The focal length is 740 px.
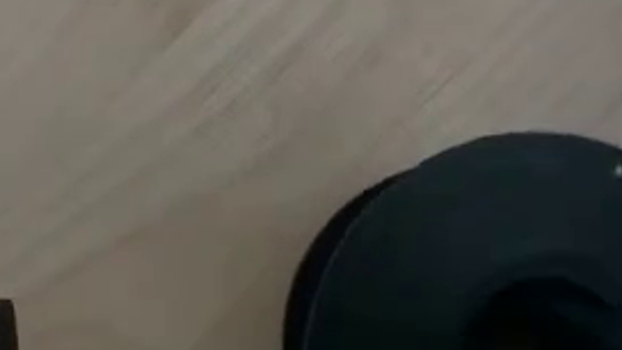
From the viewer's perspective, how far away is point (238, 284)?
143mm

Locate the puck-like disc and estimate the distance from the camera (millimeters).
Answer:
(524, 348), 111 millimeters

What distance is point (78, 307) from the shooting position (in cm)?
13.7

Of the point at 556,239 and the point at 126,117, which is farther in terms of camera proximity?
the point at 126,117

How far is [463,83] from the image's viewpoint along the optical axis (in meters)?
0.15

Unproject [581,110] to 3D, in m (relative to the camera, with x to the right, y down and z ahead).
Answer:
(0.053, -0.013, 0.157)

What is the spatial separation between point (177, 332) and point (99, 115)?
45 millimetres

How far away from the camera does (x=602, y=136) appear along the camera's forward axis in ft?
0.52

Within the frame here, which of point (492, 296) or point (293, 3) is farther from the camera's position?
point (293, 3)

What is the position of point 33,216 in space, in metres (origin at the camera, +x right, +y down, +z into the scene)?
(-0.054, 0.008, 0.138)

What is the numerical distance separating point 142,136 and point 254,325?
0.141 ft

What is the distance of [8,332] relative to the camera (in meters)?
0.10

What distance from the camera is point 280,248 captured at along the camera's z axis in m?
0.14

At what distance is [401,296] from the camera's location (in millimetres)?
118

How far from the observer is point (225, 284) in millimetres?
142

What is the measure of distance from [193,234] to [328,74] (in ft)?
0.14

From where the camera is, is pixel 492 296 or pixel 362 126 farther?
pixel 362 126

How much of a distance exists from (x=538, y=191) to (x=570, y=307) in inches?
0.86
